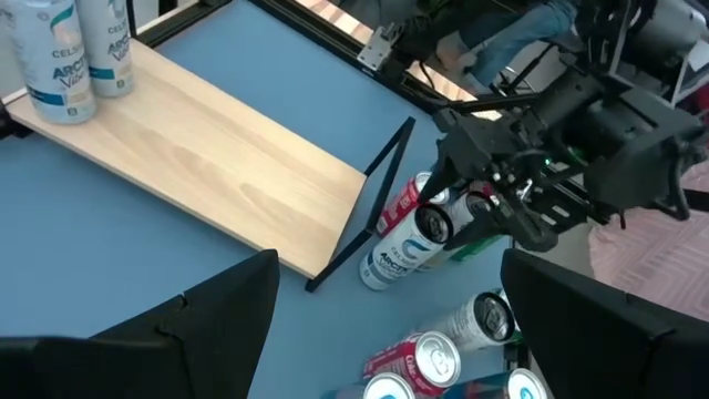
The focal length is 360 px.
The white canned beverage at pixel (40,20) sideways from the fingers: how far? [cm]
Around 28.6 cm to the left.
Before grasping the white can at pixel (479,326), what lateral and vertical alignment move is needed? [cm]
Approximately 11.9 cm to the right and 19.7 cm down.
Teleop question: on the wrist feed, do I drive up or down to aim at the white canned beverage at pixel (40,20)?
Move up in the image.
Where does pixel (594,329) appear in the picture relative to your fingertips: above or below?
Pixel (594,329) appears below the fingertips in the picture.
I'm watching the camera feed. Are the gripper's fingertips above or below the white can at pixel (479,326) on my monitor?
In the picture, the gripper's fingertips are above the white can at pixel (479,326).
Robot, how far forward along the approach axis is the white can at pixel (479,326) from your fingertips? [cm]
21.6 cm along the approach axis.
